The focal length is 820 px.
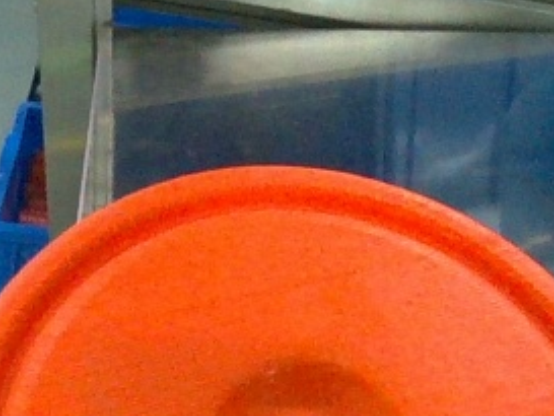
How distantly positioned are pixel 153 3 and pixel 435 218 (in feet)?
2.276

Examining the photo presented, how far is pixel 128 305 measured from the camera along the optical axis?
6.8 centimetres

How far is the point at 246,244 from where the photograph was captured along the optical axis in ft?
0.230

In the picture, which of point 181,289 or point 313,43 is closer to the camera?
point 181,289

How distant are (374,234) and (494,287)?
0.011m

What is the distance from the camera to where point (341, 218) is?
72mm

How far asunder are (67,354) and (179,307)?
0.033 feet

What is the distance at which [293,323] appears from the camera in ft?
0.229

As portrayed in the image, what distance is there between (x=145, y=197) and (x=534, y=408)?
0.036 metres

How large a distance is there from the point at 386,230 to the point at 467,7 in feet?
2.414

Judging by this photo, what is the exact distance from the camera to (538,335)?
0.072 meters

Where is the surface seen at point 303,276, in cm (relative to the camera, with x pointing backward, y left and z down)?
(-7.0, -0.2, 0.6)

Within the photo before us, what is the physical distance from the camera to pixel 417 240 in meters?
0.072

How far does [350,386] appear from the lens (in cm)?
7.0

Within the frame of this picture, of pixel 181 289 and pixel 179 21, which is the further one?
pixel 179 21

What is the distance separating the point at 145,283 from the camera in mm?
68

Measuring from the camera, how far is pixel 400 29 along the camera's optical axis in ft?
2.520

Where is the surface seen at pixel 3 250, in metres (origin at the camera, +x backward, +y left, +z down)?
(-0.942, 0.327, 0.051)

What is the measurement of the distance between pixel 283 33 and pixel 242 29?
35mm

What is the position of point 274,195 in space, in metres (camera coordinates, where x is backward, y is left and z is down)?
(-0.071, 0.000, -0.001)
